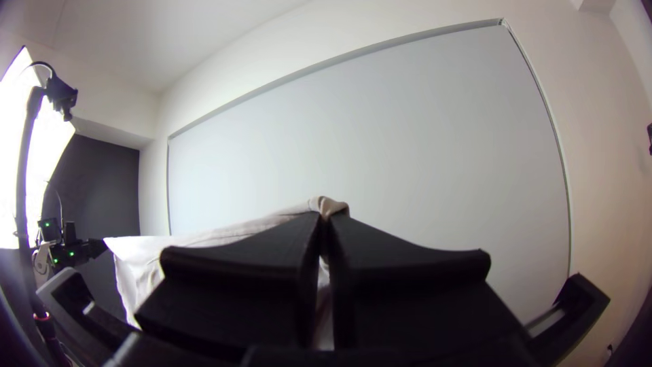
Between the surface at (454, 215) and the surface at (161, 160), the object deeper in the scene is the surface at (161, 160).
The distance from the camera to the surface at (297, 62) is 82.6 cm.
The depth of the surface at (212, 183) minus the depth of the surface at (334, 70) comes out to 15.1 cm.
In the comparison between the surface at (163, 100) and the surface at (495, 126), the closer to the camera is the surface at (495, 126).
